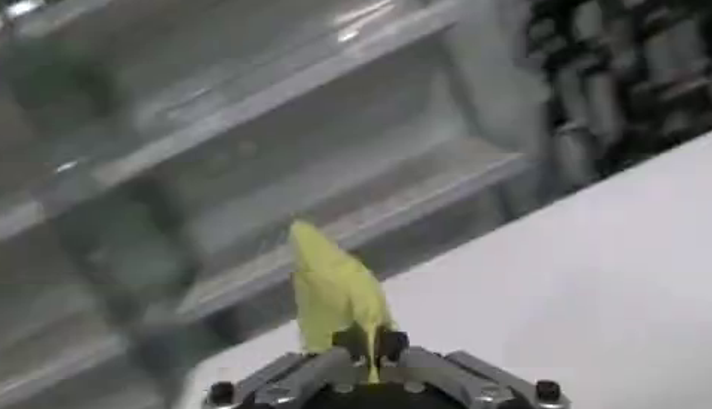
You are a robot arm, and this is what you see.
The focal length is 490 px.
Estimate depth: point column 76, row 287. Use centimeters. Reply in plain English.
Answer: Looking through the camera, point column 76, row 287 is about 148.4 cm away.
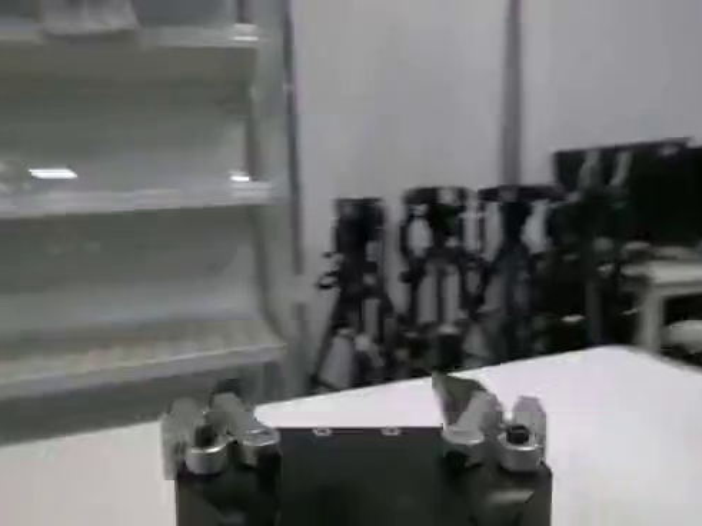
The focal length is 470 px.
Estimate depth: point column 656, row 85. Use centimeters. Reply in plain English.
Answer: Looking through the camera, point column 656, row 85 is about 217.1 cm away.
